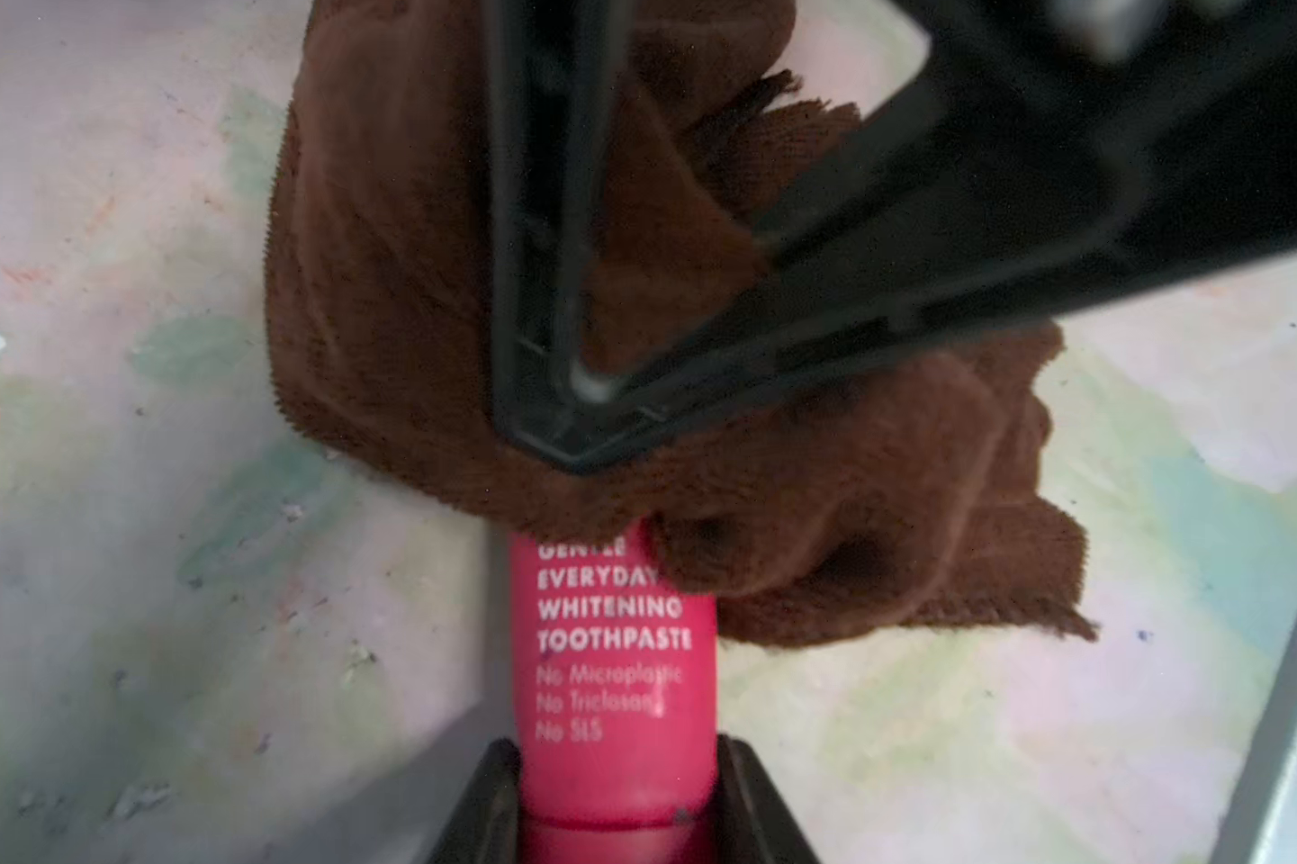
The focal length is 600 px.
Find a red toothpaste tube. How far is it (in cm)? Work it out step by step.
Pixel: (609, 638)
Opposite edges: (516, 716), (716, 713)
Apparent size = √((716 − 516)² + (716 − 713)²) = 200 px
Physical size ≈ 2.8 cm
Depth = focal length × physical size ÷ apparent size = 600 × 2.8 ÷ 200 = 8.4 cm
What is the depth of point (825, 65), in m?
0.142
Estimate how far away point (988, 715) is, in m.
0.108
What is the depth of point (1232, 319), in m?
0.137
